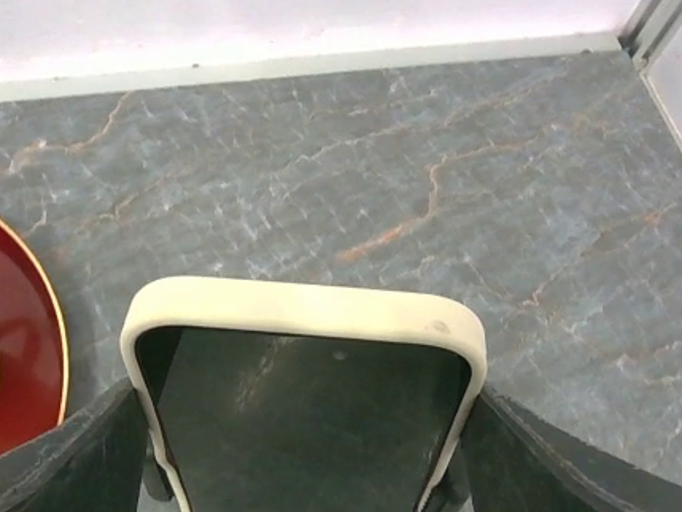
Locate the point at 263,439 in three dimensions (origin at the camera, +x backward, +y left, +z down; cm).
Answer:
(-14.6, 1.9, 4.4)

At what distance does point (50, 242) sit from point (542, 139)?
0.369 m

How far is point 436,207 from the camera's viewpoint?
450mm

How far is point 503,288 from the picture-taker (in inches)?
16.67

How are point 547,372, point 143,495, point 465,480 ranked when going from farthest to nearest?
point 547,372 > point 143,495 > point 465,480

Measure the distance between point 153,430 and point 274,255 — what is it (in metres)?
0.278

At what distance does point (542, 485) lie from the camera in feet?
0.307

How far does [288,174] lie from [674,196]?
0.958 ft

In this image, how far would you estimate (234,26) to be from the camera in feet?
1.614

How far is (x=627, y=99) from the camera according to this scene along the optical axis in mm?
527

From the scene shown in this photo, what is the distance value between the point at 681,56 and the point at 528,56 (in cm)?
12.9

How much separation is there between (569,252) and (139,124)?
0.323 meters

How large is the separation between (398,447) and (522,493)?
47mm

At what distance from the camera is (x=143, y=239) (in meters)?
0.411

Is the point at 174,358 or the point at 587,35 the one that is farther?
the point at 587,35

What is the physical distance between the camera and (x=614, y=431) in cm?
38.1

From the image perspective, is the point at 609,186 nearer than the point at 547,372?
No

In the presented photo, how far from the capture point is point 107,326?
37.7 centimetres

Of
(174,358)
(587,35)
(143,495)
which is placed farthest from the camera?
(587,35)

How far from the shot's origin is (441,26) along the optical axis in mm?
536

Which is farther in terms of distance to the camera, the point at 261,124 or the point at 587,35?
the point at 587,35

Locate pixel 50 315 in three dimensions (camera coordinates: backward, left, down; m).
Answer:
(-0.366, 0.176, 0.036)

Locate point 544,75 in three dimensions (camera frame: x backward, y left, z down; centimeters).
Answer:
(-53.0, -16.7, -14.8)
